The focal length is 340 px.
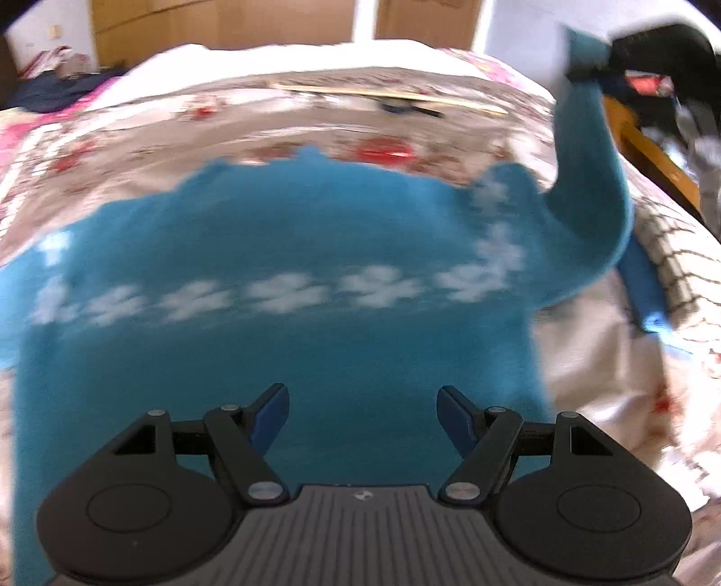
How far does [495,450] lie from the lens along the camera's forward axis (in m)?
0.07

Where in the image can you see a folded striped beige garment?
[676,253]

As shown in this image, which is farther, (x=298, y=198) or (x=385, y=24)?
(x=385, y=24)

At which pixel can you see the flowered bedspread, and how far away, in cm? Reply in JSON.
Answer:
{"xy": [180, 135], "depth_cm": 40.8}

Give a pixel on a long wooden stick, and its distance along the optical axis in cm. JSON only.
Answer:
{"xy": [388, 95], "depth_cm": 52.4}

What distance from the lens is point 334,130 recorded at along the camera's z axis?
16.34 inches

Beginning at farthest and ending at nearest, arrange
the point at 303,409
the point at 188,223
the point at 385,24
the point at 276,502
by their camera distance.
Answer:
the point at 385,24 → the point at 188,223 → the point at 303,409 → the point at 276,502

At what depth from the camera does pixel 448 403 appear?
128mm

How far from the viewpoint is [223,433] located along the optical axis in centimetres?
8.1

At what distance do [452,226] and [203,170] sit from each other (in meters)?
0.26

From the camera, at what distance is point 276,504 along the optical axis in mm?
56

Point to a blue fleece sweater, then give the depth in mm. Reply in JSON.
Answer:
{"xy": [316, 253], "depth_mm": 264}

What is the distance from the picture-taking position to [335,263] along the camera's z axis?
0.854 ft

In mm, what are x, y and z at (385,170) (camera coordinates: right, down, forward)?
(23, -147, 328)

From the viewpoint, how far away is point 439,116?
1.591 feet

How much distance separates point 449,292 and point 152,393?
228 mm

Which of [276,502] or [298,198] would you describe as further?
[298,198]

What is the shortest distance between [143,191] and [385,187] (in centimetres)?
26.3

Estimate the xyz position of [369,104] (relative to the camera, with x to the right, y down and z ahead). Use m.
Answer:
(0.009, -0.360, 0.507)

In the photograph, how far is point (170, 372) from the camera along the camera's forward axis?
0.19m

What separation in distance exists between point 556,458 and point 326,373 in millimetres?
157
